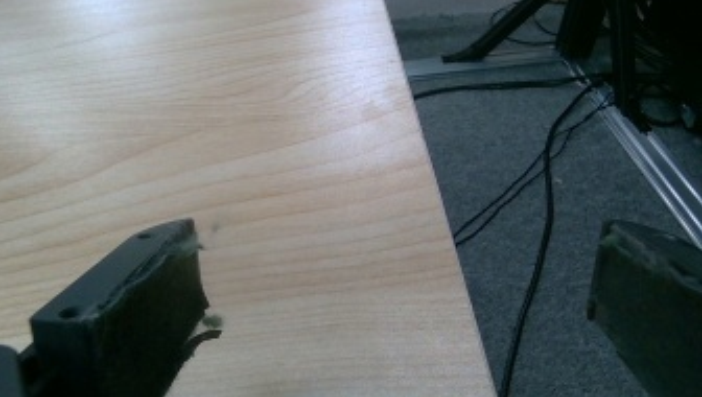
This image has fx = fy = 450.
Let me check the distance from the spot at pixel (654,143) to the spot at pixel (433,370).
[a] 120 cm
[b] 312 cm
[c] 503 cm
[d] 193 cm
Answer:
[a] 120 cm
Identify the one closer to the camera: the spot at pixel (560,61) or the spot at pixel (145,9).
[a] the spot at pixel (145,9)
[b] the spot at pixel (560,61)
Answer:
[a] the spot at pixel (145,9)
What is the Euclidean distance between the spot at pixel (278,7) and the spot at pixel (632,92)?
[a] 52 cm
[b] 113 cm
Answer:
[b] 113 cm
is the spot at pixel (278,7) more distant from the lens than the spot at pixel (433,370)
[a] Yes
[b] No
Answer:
[a] Yes
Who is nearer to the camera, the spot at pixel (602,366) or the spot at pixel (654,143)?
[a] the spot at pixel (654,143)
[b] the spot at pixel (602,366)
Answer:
[b] the spot at pixel (602,366)
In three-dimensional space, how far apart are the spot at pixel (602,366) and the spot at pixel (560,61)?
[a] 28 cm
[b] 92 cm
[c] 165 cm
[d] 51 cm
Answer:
[b] 92 cm
